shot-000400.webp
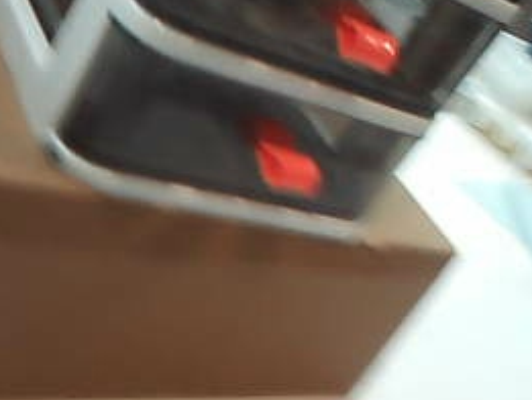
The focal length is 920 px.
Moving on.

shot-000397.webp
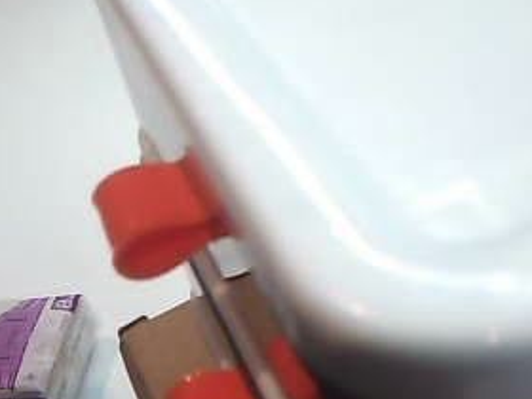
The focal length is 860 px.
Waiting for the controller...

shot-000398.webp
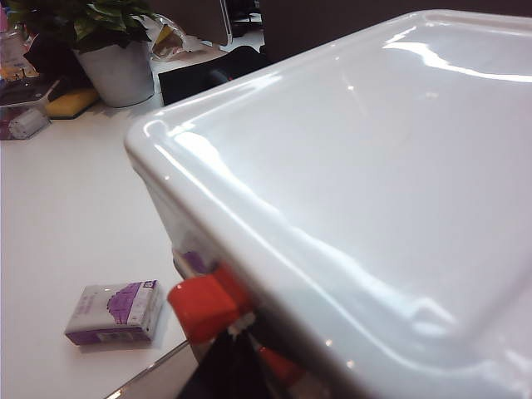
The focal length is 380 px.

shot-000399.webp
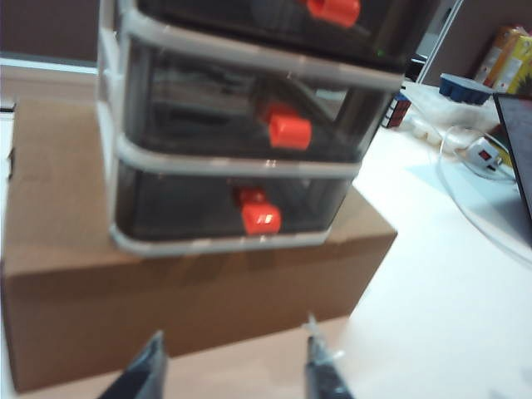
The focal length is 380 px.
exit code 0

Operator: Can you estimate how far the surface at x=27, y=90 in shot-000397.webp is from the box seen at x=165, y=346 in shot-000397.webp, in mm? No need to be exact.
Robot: 364 mm
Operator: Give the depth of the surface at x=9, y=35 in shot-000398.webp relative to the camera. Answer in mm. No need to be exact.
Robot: About 1065 mm.
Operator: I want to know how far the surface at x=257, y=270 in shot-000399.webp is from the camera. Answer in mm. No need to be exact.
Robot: Around 232 mm.
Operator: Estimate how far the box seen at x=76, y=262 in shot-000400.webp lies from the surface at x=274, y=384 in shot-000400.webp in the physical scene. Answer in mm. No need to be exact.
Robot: roughly 132 mm
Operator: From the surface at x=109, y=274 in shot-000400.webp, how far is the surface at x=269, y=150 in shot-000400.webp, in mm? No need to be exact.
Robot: It's about 67 mm.
